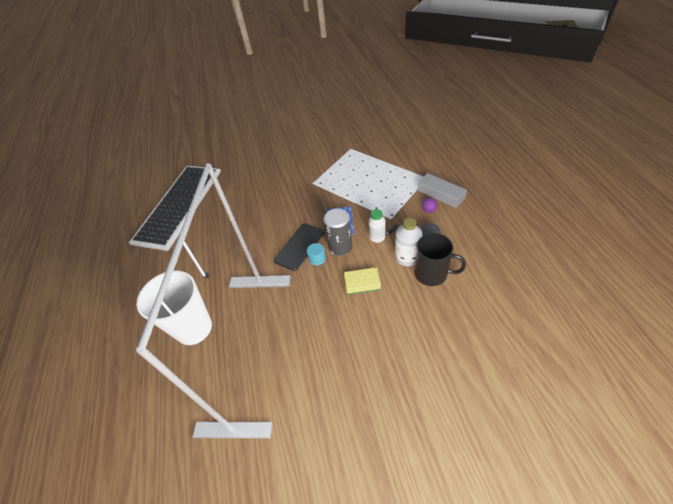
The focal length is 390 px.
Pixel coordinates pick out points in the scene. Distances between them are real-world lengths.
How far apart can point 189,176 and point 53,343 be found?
0.628 meters

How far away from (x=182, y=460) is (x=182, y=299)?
0.346 meters

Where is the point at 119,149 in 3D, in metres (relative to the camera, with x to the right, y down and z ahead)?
(-0.829, -0.391, 1.478)

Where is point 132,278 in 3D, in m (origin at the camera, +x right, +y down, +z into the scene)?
(-0.566, 0.074, 1.072)

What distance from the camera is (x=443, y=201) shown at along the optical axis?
113.5cm

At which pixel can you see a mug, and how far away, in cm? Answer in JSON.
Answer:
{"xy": [435, 268], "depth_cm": 90.4}

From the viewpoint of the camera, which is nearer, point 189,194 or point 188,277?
point 188,277

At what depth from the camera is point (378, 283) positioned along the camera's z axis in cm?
95.5

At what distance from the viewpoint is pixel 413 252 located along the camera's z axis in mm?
966

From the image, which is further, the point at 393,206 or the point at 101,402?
the point at 393,206

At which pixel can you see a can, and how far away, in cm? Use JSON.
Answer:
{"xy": [338, 232], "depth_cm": 97.2}

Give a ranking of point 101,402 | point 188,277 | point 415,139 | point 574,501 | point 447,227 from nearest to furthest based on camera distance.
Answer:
1. point 188,277
2. point 574,501
3. point 101,402
4. point 447,227
5. point 415,139

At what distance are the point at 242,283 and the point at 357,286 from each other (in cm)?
30.3

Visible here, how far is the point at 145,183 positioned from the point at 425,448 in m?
1.188

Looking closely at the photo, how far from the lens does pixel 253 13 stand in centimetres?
222.4

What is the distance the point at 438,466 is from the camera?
2.354 ft

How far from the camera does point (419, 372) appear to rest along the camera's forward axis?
0.831 metres

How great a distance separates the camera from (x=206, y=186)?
126.8cm

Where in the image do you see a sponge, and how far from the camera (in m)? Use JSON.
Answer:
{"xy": [362, 280], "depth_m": 0.964}

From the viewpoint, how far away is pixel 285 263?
104.3 centimetres
